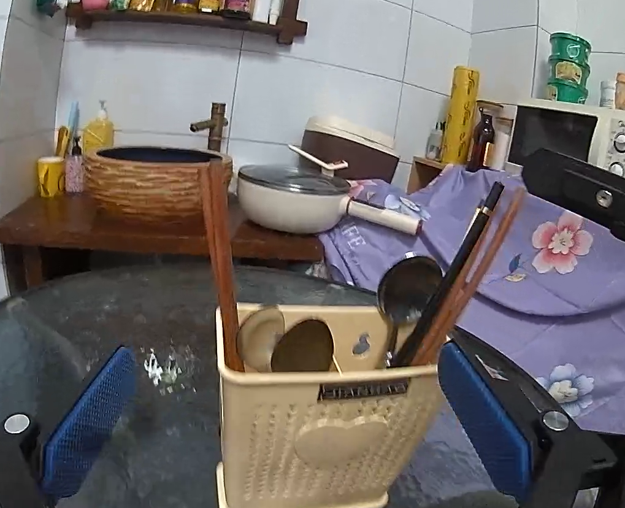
- Which would the camera see as farther away: the point at <205, 362> or the point at <509, 71>?
- The point at <509, 71>
- Need the farther of the point at <173, 37> and the point at <21, 491> from the camera.
- The point at <173, 37>
- In terms of distance from the camera, by what margin does the point at <481, 102> exceed the point at <406, 366>? Measure in metres.
- 0.908 m
- The point at <127, 109> — depth? Measure in metres.
- 1.024 m
